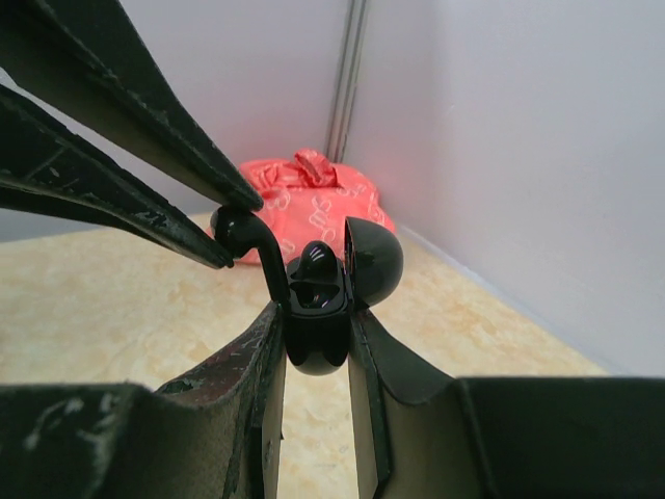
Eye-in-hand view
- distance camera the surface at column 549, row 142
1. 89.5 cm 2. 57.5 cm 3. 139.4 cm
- 2
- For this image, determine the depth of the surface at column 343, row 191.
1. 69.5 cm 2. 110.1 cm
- 1
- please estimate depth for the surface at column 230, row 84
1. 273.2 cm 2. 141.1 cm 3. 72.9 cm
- 3
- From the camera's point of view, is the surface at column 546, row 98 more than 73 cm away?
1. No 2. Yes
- 1
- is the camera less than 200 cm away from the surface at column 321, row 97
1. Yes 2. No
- 1
